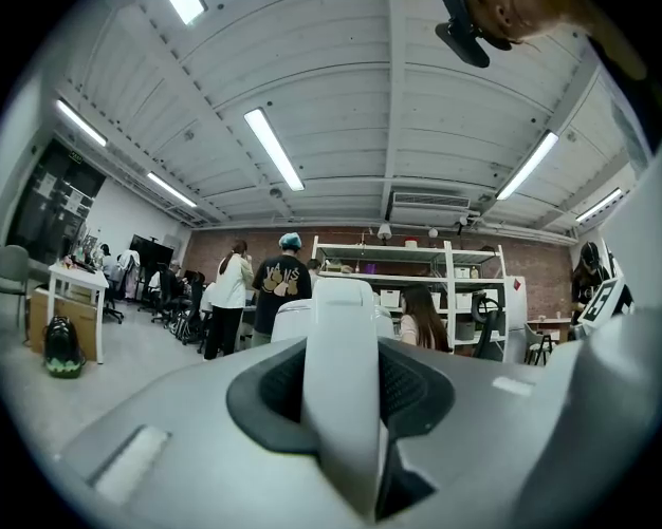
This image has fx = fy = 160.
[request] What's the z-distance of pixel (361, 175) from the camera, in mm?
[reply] 2137
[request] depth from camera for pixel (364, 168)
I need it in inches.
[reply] 78.5
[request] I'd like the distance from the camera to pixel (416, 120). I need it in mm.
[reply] 1194
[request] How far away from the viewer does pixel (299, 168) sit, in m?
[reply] 2.121
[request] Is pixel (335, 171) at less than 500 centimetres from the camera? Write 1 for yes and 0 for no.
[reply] 1
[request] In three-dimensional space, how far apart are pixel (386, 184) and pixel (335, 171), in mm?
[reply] 756
